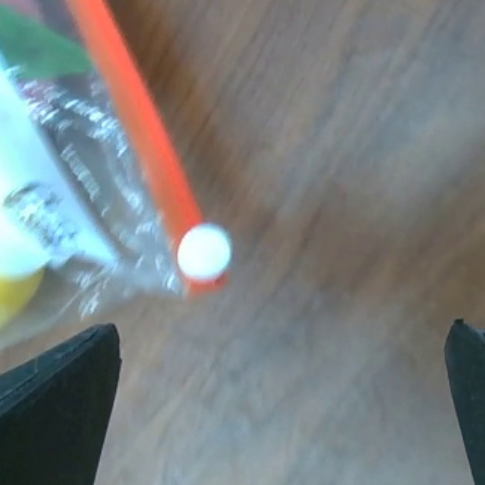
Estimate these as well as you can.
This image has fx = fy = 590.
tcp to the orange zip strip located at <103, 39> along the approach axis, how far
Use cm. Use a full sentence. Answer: The approach depth from the fingertips to the orange zip strip located at <103, 39> is about 9.2 cm.
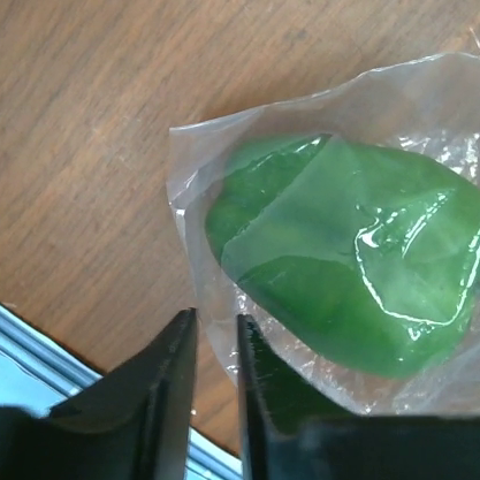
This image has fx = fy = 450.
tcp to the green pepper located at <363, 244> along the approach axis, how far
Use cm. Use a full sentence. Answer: The approach depth from the fingertips to the green pepper located at <363, 244> is about 1.1 cm.
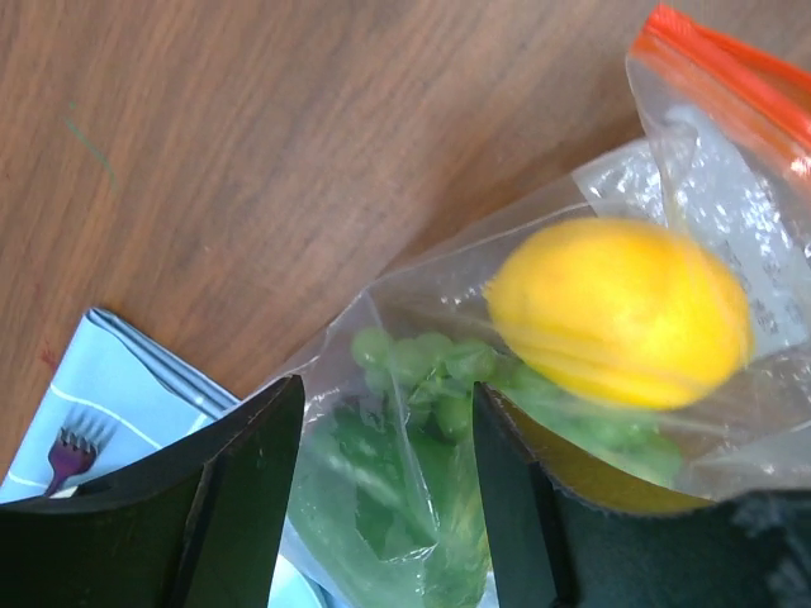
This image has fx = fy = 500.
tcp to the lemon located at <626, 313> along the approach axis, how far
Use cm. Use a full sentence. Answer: The approach depth from the fingertips to the lemon located at <626, 313> is about 1.9 cm.
